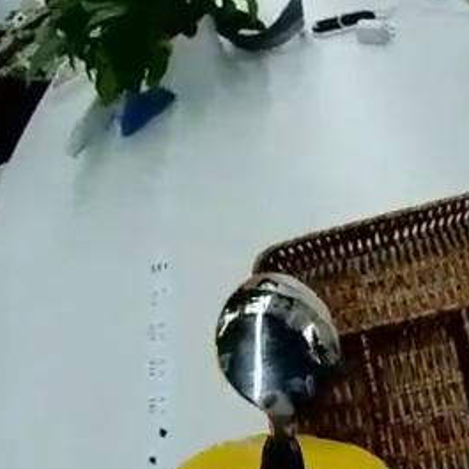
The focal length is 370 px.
Planning a pinch grasp on the spoon at <276, 335>: how wide is it? 4.7 centimeters.
Which is further into the scene, the spoon at <276, 335> or the potted plant at <119, 11>? The potted plant.
